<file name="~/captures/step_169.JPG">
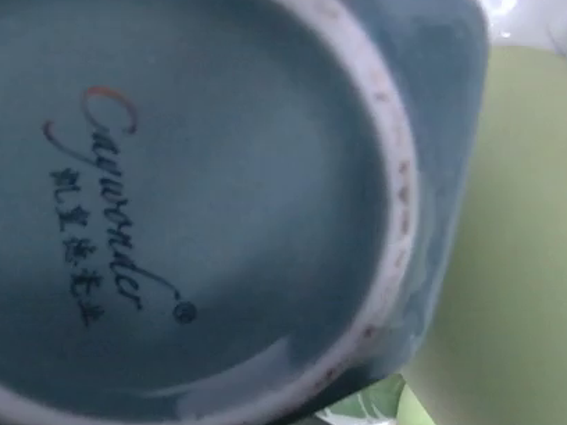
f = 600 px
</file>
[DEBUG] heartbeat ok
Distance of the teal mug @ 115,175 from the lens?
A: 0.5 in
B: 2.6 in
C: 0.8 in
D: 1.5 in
B
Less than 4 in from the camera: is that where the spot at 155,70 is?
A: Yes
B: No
A
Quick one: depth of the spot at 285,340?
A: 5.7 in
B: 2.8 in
B
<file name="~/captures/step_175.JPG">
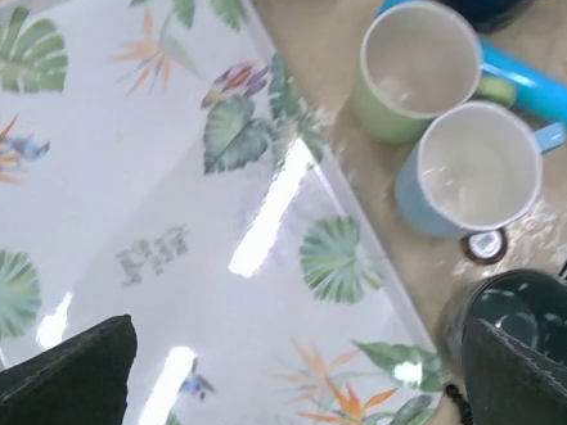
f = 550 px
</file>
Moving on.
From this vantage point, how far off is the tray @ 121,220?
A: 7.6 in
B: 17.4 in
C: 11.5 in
B
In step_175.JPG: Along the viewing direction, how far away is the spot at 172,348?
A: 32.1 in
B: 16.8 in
B
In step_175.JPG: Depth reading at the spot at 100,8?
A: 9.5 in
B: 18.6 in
B
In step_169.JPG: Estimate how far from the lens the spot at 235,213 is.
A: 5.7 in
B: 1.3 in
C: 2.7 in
C
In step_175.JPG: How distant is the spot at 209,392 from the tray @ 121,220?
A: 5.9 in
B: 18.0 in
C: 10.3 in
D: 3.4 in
A
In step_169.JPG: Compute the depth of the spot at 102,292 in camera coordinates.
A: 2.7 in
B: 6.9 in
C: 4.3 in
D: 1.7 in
A
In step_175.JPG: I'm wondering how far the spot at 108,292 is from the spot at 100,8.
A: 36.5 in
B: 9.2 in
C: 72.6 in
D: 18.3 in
B
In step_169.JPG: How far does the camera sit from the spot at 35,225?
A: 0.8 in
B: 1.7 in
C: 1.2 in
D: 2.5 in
D
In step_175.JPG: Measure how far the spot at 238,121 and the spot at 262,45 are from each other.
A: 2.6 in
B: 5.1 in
A
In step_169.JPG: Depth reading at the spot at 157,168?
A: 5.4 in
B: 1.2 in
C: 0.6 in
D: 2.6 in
D
